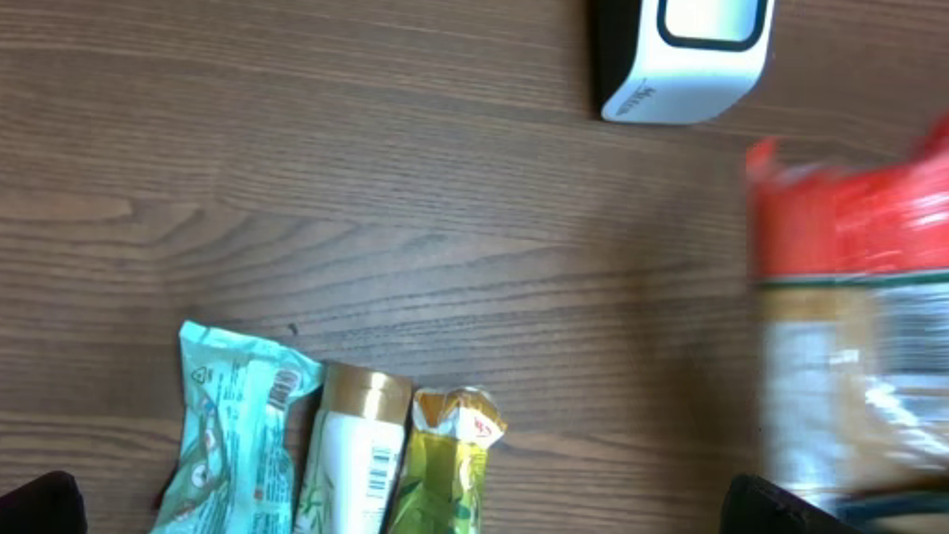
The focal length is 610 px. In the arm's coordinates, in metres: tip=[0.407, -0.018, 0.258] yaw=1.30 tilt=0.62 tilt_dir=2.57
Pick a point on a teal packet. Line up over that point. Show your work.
Teal packet: at (226, 516)
Spot straight below the gripper: (296, 412)
Error right in the image: about -0.036 m
Error up in the image: about -0.050 m
Image right, in the arm's axes = (cos(yaw), sin(yaw)) = (cos(1.30), sin(1.30)) = (0.267, 0.964)
Image up, in the arm's axes = (-sin(yaw), cos(yaw)) = (-0.964, 0.267)
Move = error right * image right + error up * image up = -0.036 * (0.267, 0.964) + (-0.050) * (-0.964, 0.267) = (0.039, -0.048) m
New position = tip + move = (0.407, -0.018) + (0.039, -0.048) = (0.446, -0.066) m
Distance to move = sqrt(0.039^2 + (-0.048)^2) = 0.062 m
Lined up before moving (within 0.02 m)? 0.062 >= 0.02, so no
